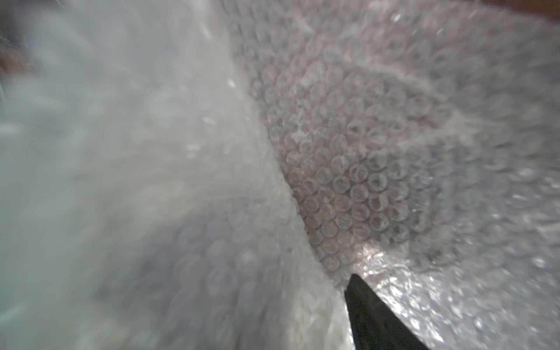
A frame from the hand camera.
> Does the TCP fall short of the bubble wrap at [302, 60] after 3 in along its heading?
No.
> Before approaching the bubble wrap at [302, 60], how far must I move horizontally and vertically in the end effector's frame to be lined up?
Right: 0.5 in, up: 3.6 in.
